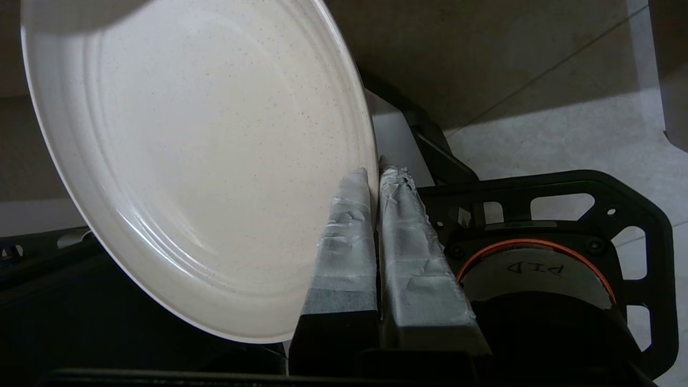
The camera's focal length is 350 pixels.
Checking: how far is the plate at 199,160 from my camera right now in m? Format: JSON Answer: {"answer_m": 0.194}
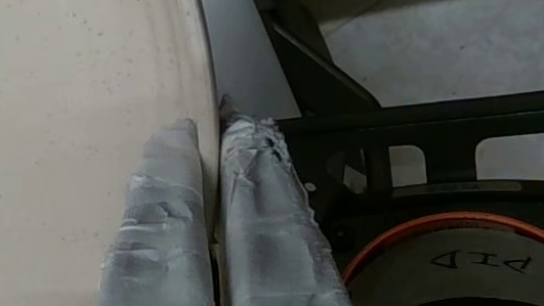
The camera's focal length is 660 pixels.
Checking: how far is pixel 254,101 from my camera right now in m? Format: JSON Answer: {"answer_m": 0.480}
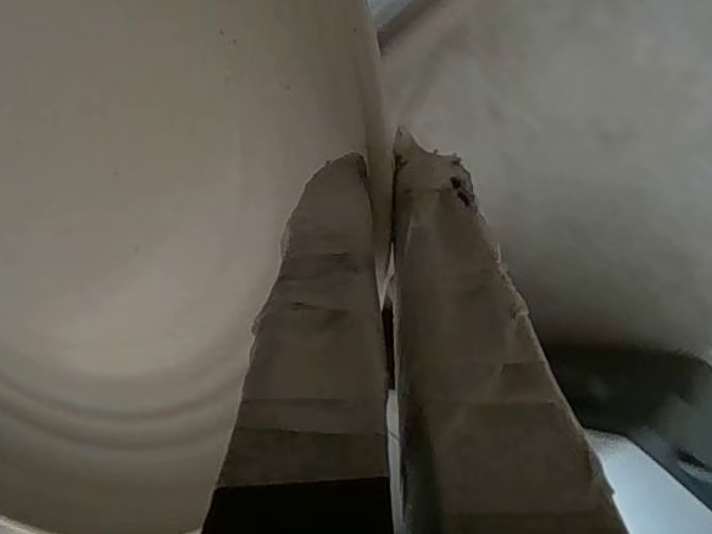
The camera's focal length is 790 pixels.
Checking: how far is pixel 544,87 from my camera right now in m? Format: JSON Answer: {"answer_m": 0.659}
